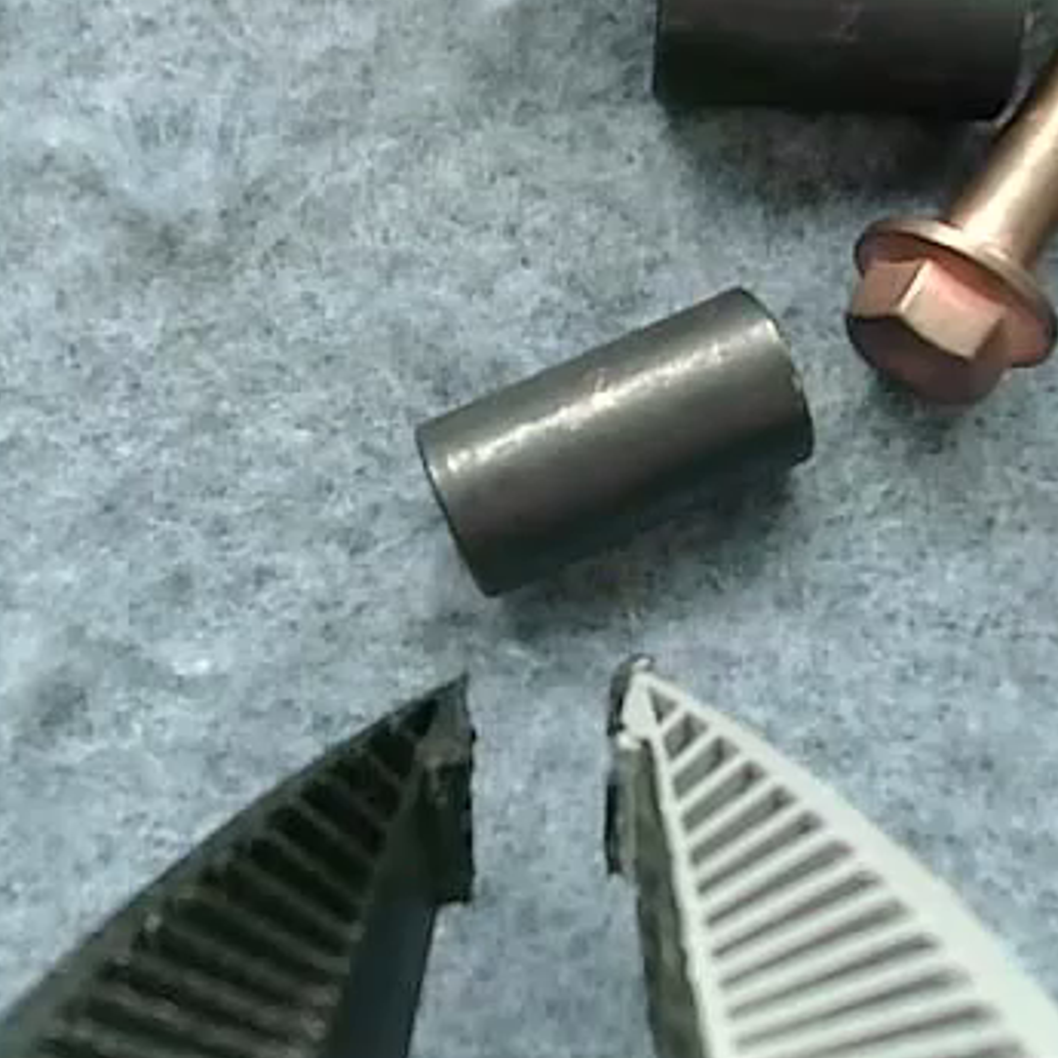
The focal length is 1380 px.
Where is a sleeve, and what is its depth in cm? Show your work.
Location: (614, 437)
Edge pixels: (446, 516), (793, 361)
Size in the image = sqrt((793 - 446)^2 + (516 - 361)^2) = 380 px
Physical size ≈ 3.4 cm
Distance = focal length * physical size / size in the image = 1380 * 3.4 / 380 = 12.3 cm
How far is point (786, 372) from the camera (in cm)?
12.4
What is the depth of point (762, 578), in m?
0.138
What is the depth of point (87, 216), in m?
0.145
